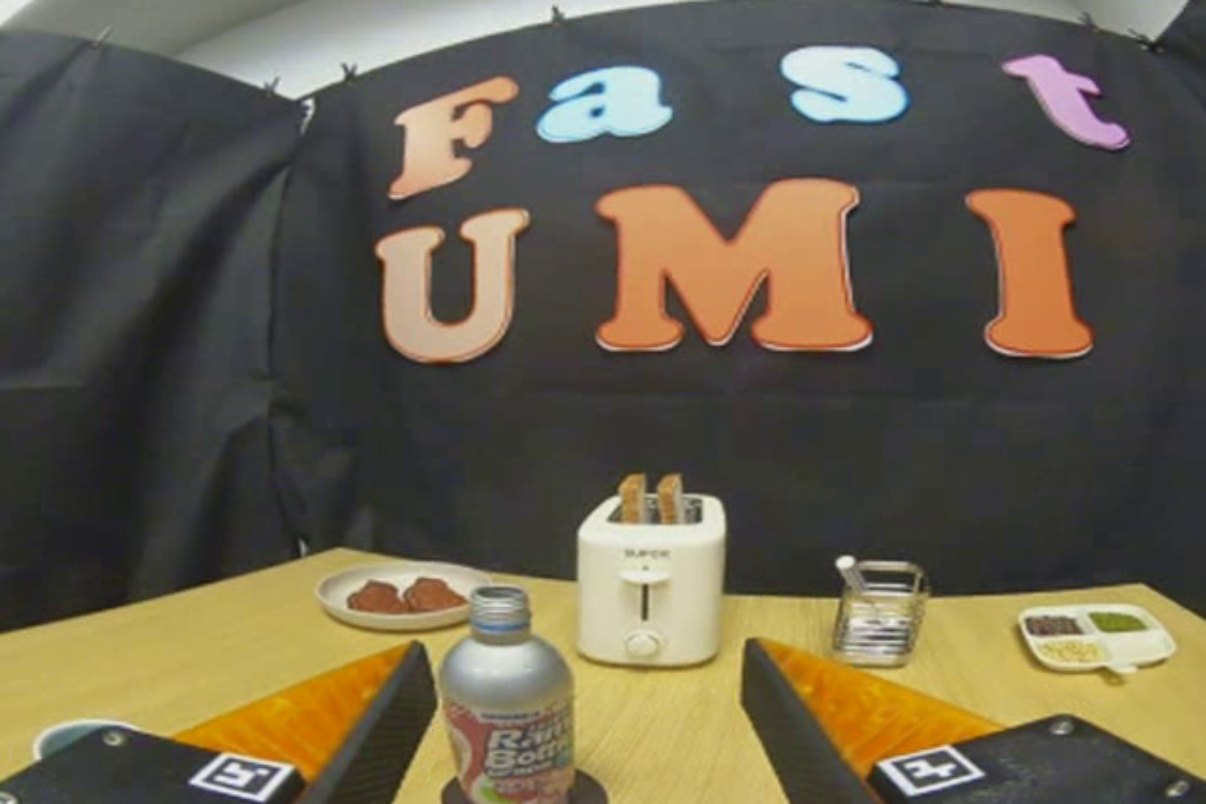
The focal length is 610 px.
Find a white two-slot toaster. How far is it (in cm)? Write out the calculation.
Location: (649, 560)
Endpoints: (577, 580), (724, 580)
Span in pixels = 724 − 577 = 147 px
Physical span ≈ 12.2 cm
Distance from the camera = focal length × physical span / span in pixels = 610 × 12.2 / 147 = 50.6 cm
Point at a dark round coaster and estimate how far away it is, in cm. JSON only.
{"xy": [590, 801], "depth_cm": 31.3}
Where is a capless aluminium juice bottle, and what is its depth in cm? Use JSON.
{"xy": [506, 682], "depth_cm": 25.4}
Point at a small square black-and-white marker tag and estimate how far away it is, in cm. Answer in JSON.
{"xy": [923, 773], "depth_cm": 6.5}
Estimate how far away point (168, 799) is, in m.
0.057
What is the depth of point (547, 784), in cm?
27.2
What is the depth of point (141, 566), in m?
0.780
